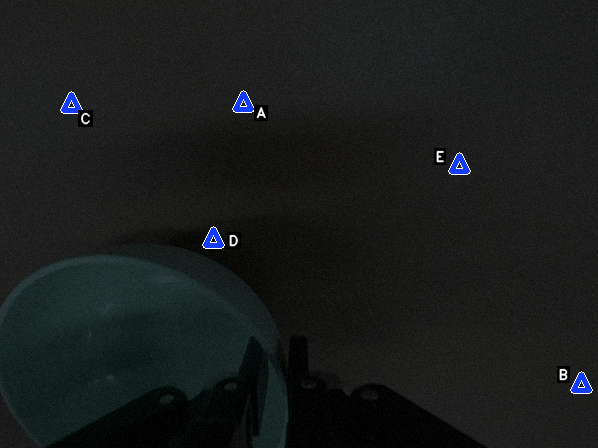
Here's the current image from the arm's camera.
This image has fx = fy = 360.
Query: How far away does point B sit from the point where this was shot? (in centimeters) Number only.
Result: 18.7
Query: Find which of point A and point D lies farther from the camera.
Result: point D
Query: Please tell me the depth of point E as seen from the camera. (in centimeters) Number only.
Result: 15.8
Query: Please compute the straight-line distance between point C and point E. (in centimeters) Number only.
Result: 18.0
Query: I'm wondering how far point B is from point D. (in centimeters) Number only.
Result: 20.5
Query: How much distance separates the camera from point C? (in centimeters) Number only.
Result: 16.8
